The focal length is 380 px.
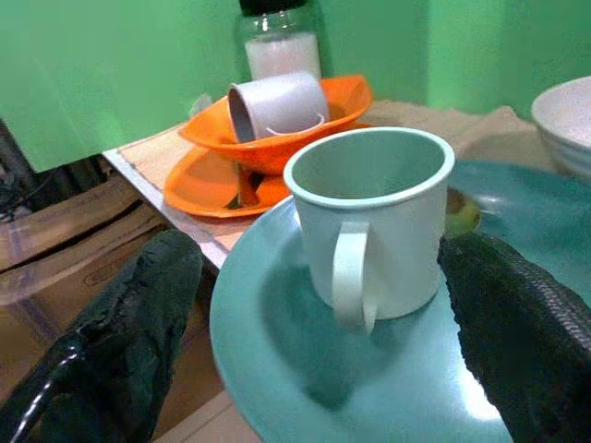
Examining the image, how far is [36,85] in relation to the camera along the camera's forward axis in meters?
0.481

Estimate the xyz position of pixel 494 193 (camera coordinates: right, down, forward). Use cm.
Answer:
(13.1, -1.7, 24.8)

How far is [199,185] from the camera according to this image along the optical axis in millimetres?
365

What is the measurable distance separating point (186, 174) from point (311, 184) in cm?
21.6

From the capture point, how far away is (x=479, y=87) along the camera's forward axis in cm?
38.8

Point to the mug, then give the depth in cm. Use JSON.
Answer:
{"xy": [370, 226], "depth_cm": 15.7}

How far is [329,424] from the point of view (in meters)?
0.150

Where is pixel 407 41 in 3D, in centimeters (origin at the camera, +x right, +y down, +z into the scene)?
(12.8, -20.4, 43.2)

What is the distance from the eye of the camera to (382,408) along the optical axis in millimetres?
159

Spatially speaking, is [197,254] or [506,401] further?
[197,254]

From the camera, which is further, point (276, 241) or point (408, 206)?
point (276, 241)

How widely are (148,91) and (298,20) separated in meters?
0.234

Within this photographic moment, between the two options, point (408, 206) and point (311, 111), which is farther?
point (311, 111)

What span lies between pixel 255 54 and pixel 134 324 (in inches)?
20.10

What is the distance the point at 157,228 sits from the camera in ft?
2.110

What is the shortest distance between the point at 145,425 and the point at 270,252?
0.550ft

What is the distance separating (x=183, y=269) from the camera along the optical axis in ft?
0.286

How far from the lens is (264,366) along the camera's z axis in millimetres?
171
